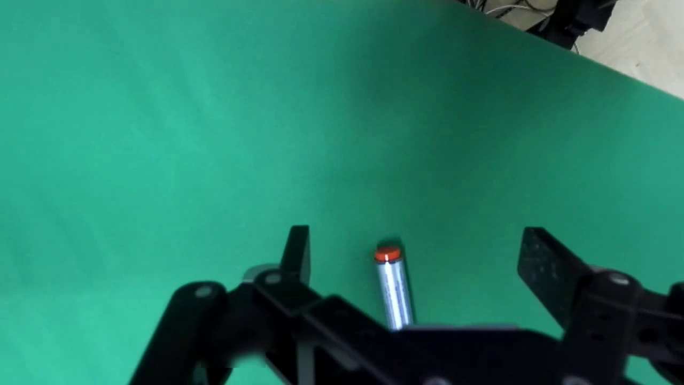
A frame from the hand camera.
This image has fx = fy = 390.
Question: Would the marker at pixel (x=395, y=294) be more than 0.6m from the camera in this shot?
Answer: no

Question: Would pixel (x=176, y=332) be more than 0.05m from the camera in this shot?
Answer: yes

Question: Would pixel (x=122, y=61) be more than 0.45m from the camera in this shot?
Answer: no

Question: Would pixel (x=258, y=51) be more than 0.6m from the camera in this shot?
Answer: no

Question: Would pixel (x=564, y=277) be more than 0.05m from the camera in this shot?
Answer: yes

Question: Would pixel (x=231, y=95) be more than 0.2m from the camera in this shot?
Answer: yes

